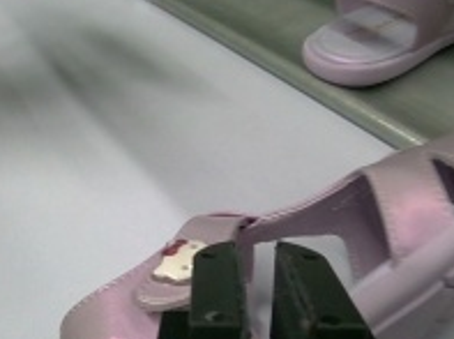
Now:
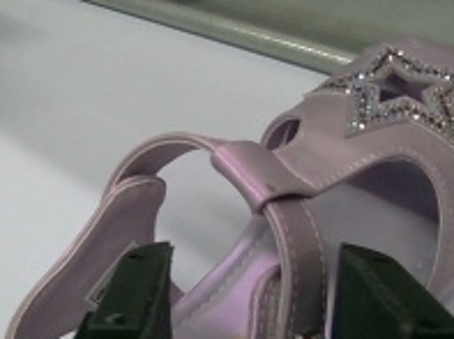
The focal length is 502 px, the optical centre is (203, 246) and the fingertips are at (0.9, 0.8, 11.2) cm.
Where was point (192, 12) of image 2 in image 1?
[364, 107]
